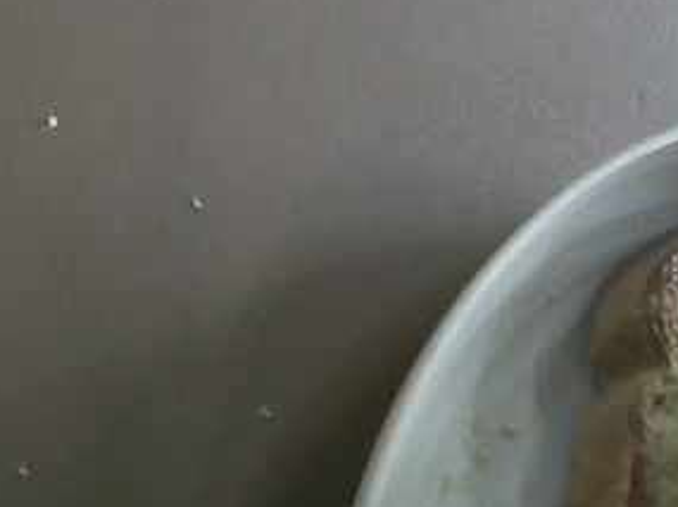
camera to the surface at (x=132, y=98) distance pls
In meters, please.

0.180

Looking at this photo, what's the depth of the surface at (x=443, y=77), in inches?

8.1

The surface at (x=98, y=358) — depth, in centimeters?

17.2

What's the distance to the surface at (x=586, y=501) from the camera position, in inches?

7.1

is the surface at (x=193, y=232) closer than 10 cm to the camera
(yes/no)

No.

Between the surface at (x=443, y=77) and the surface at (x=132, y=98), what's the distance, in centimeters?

6.0

